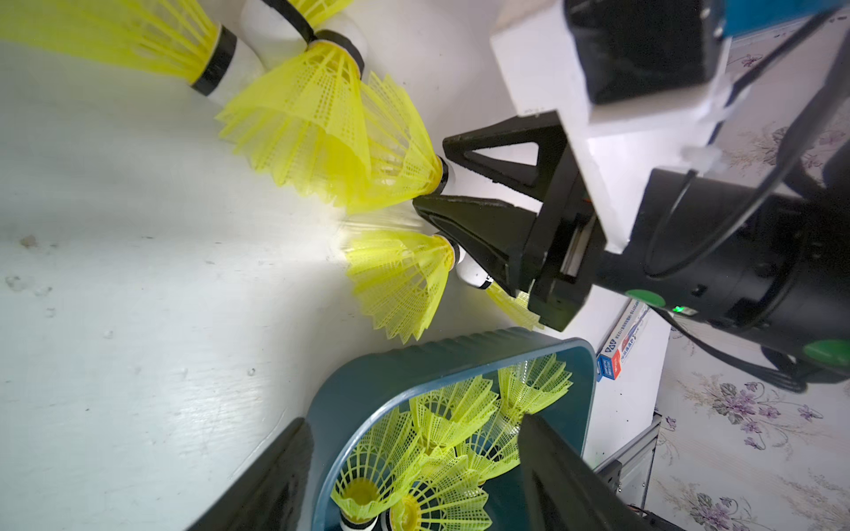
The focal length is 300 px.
Which border of the frame, left or right, lies furthest from the box at (615, 351)?
left

If this photo were flipped left-to-right, on which side would the box at (615, 351) appear, left or right?
left

